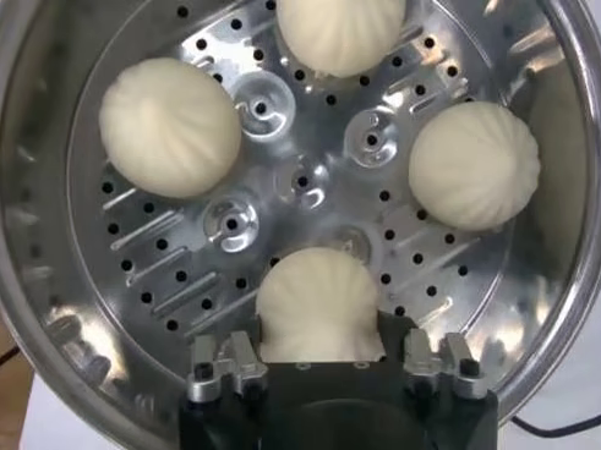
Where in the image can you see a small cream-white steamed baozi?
[317, 308]

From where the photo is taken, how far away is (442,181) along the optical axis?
217mm

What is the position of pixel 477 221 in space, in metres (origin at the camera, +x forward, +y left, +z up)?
(0.220, -0.097, 0.002)

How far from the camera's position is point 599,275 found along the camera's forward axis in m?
0.191

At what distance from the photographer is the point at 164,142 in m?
0.202

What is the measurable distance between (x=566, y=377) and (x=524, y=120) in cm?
32.0

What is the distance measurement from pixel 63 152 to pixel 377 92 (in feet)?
0.628

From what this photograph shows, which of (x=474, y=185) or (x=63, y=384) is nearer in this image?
(x=63, y=384)

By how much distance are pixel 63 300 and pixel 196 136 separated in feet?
0.376

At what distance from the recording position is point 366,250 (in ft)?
0.841

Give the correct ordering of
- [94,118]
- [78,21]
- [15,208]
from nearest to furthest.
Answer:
1. [15,208]
2. [78,21]
3. [94,118]

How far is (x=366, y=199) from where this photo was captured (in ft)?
0.837

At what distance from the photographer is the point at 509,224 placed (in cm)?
25.6

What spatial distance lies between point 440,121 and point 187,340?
198mm

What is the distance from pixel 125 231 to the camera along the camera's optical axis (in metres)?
0.246

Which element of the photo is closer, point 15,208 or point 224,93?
point 15,208

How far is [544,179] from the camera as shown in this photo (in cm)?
22.9

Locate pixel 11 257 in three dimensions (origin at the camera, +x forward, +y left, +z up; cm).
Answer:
(17.8, 12.8, -1.4)
